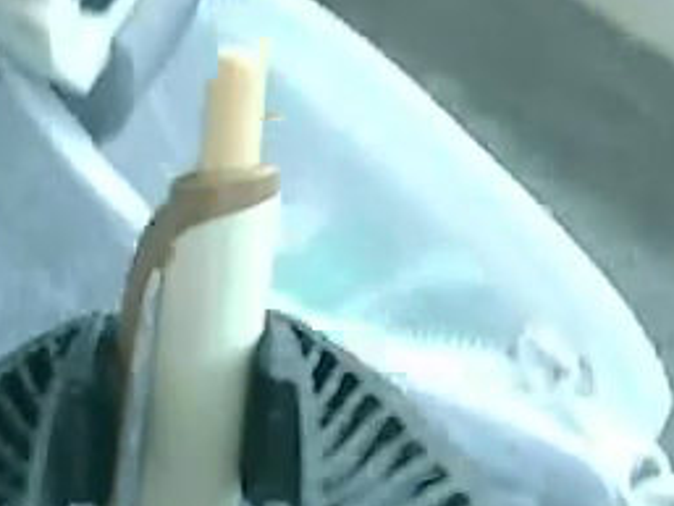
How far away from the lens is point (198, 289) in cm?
12.1

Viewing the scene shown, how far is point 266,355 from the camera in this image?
124 mm

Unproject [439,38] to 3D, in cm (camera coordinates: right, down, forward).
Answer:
(4.6, -9.6, 52.5)

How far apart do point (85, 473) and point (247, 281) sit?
25mm

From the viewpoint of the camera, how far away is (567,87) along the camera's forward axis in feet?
1.69

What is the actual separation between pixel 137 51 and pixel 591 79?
37.0cm

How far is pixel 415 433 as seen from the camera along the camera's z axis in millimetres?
110

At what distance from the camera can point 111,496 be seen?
0.13 meters

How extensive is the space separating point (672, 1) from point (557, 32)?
0.05 metres

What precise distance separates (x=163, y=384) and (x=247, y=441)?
11 mm

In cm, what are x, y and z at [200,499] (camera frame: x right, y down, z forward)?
(-1.4, 2.6, 12.7)

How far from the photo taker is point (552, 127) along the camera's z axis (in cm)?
49.5

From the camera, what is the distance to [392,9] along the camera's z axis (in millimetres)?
534

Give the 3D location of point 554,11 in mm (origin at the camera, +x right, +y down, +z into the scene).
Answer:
(102, -113, 553)

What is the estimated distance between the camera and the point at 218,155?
0.12 meters

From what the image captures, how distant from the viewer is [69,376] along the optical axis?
0.12m
